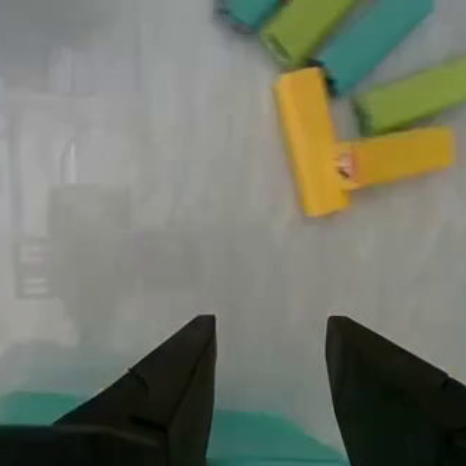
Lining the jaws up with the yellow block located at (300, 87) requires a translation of 3.2 centimeters to the right and 5.8 centimeters up.
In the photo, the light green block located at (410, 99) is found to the right of the gripper.
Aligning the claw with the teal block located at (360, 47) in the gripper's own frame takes 6.4 centimeters to the right and 7.8 centimeters up.
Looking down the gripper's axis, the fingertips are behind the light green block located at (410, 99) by 16.9 centimeters.
